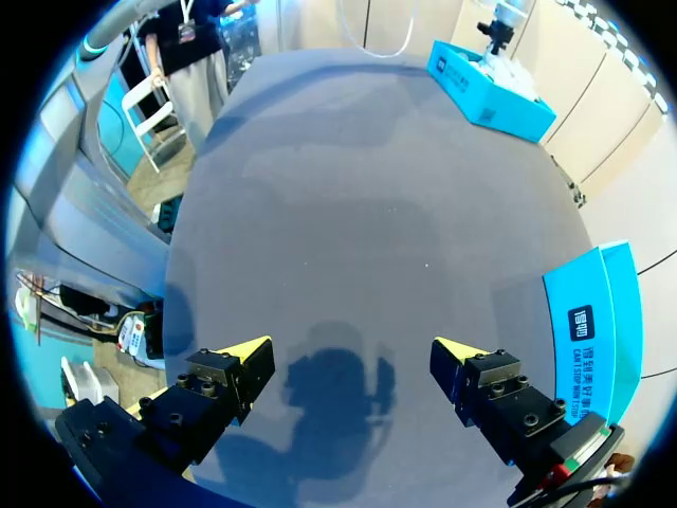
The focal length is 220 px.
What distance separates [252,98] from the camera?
0.427m

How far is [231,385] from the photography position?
2.51 inches

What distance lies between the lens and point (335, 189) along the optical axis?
32.8cm

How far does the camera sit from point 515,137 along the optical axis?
0.452m

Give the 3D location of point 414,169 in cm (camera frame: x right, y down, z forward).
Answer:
(10.5, -15.7, 35.4)

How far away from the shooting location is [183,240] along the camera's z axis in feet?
0.931

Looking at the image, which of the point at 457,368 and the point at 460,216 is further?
the point at 460,216

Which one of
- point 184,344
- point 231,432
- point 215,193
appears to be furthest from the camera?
point 215,193

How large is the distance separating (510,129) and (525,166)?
0.136 m

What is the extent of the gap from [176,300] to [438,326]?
1.237 ft

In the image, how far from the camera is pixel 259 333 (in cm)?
25.0

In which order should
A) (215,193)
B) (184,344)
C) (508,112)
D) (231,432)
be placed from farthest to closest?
(508,112)
(215,193)
(184,344)
(231,432)

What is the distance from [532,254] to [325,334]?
0.384 meters

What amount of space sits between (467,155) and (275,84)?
1.784ft

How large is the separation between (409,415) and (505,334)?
0.595 ft

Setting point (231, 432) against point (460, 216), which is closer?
point (231, 432)

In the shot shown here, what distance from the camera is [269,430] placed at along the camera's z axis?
206 millimetres

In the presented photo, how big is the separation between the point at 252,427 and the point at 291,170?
38.7 cm

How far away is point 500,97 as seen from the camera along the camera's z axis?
1.114 feet

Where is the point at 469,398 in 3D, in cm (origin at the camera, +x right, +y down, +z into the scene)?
(4.5, 5.4, 6.6)

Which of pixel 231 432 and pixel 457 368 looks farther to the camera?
pixel 231 432

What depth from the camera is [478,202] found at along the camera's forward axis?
34.1 centimetres

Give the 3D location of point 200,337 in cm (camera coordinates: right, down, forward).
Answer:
(-20.9, 10.5, 23.9)
